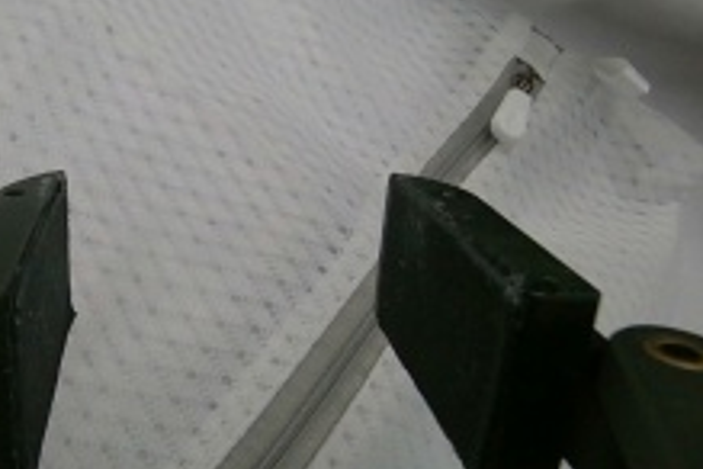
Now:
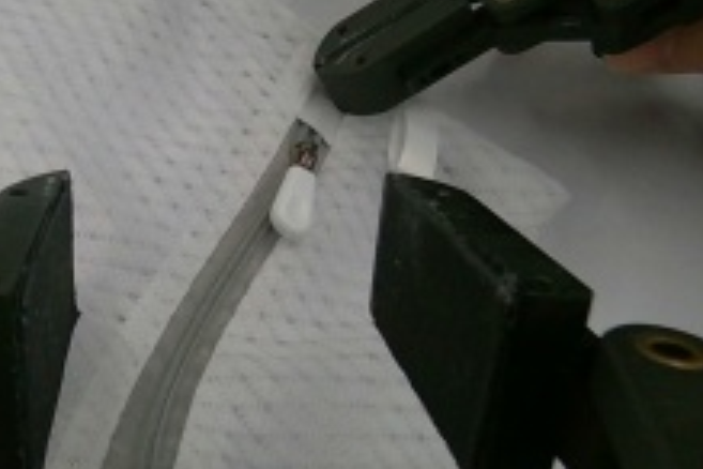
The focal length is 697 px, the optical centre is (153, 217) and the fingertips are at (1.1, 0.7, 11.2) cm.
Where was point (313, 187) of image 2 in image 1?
[529, 109]
